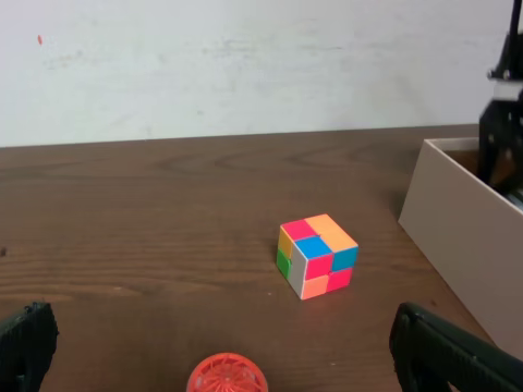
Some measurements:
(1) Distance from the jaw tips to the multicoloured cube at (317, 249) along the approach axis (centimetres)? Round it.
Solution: 17 centimetres along the approach axis.
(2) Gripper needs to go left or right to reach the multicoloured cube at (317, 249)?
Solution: Right, that's it.
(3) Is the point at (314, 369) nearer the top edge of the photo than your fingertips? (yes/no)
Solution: No.
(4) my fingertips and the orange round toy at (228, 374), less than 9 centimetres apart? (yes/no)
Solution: no
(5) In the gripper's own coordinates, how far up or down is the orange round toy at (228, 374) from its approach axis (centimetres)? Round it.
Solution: The TCP, moving up or down in the end effector's frame to center on the orange round toy at (228, 374), needs to go 13 centimetres down.
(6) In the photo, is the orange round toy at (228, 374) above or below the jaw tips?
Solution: In the photo, the orange round toy at (228, 374) is below the jaw tips.
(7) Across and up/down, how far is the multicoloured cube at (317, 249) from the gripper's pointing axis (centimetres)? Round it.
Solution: Move the gripper 8 centimetres right and 10 centimetres down.
